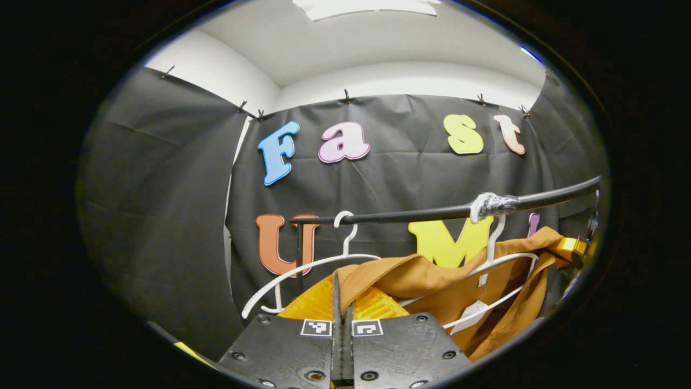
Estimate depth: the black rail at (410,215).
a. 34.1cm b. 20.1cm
b.
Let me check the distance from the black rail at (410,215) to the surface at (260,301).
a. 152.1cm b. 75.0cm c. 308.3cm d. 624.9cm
b.
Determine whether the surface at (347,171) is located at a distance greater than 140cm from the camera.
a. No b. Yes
a.
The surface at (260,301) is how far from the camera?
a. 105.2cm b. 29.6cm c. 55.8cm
c.
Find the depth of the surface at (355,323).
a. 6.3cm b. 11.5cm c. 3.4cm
a.
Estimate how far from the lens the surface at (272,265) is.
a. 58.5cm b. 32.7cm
a.
